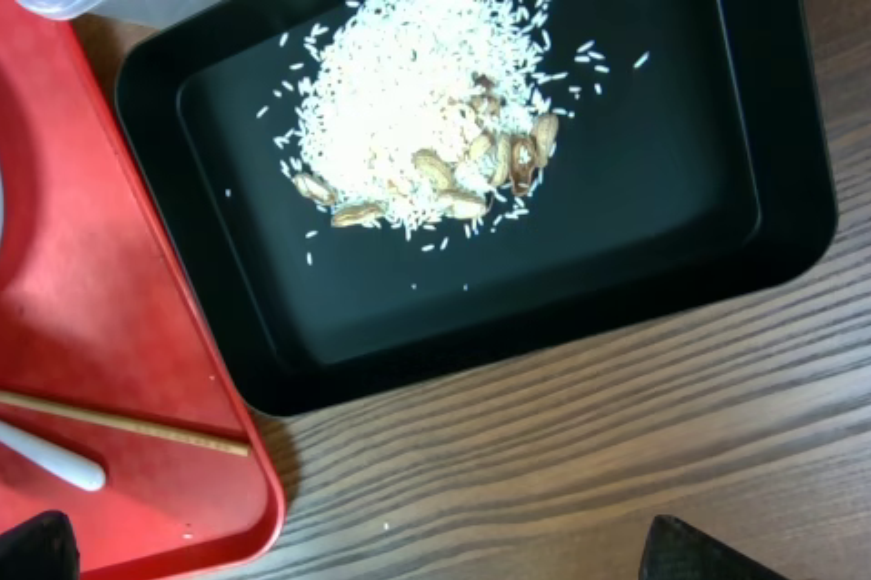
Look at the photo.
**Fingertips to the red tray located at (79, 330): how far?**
Estimated at 0.305 metres.

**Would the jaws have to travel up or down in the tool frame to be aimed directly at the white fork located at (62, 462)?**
Go down.

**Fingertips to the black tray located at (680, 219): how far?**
Estimated at 0.247 metres.

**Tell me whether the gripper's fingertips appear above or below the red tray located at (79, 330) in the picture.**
In the picture, the gripper's fingertips are below the red tray located at (79, 330).

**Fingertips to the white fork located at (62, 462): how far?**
Estimated at 0.336 metres.

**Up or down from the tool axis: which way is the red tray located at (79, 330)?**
You'd move down.

